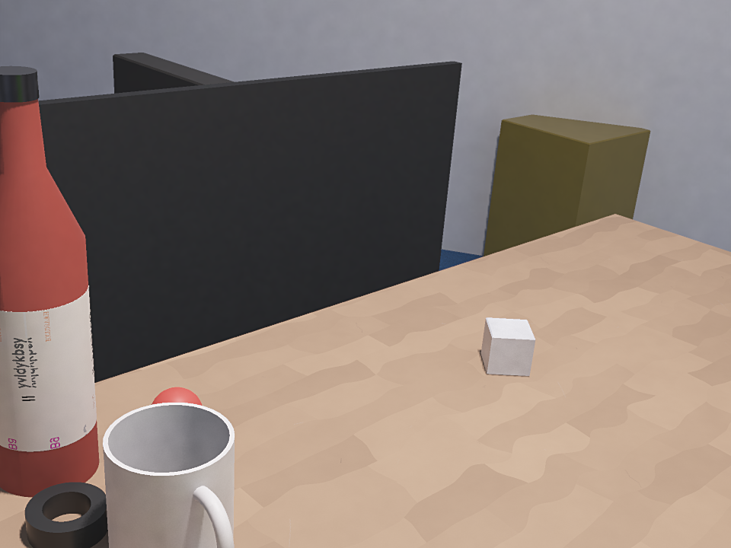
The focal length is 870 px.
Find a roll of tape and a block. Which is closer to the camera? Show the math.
Roll of tape: pixel (62, 504), depth ≈ 61.3 cm
Block: pixel (507, 347), depth ≈ 83.2 cm
Compare the depths: 61.3 < 83.2
Answer: roll of tape
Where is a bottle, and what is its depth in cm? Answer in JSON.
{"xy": [40, 310], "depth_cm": 57.6}
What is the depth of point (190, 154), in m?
1.186
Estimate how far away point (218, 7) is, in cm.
354.4
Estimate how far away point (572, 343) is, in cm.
91.9
